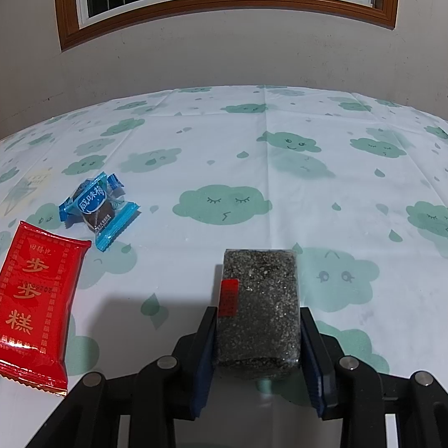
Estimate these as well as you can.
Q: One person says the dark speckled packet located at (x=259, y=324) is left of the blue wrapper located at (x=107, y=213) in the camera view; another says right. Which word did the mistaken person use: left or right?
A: left
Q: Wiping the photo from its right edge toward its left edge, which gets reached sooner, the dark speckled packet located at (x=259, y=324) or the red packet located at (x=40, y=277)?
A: the dark speckled packet
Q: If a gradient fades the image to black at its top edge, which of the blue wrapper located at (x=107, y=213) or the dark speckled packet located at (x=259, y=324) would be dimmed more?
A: the blue wrapper
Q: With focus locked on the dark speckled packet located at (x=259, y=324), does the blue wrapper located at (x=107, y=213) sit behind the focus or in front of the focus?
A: behind the focus
